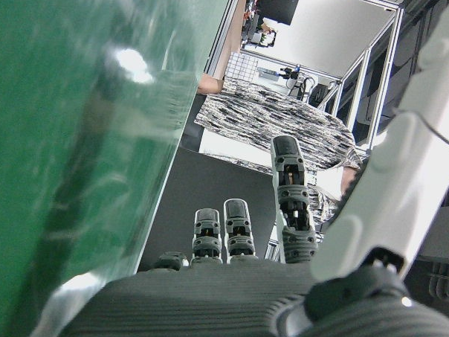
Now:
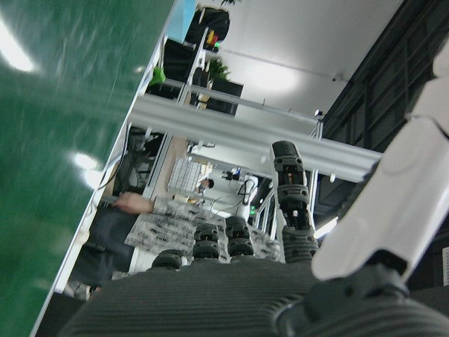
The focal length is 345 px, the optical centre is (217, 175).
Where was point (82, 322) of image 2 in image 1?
on the gripper
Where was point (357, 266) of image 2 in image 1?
on the gripper
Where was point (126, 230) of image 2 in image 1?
[195, 109]
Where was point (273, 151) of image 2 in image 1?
moved
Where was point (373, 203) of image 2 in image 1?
on the gripper
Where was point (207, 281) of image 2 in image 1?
on the gripper
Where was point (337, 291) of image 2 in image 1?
on the gripper
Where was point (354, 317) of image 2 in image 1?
on the gripper
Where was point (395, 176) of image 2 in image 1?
on the gripper
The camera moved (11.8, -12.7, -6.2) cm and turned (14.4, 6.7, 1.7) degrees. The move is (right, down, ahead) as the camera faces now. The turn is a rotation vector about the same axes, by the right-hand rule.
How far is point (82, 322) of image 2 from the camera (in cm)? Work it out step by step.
Match in image 1: it moves with the camera, so can't triangulate
Depth by eye ≈ 7.7 cm
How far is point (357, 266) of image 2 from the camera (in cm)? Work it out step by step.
Match in image 1: it moves with the camera, so can't triangulate
Depth by eye ≈ 7.1 cm
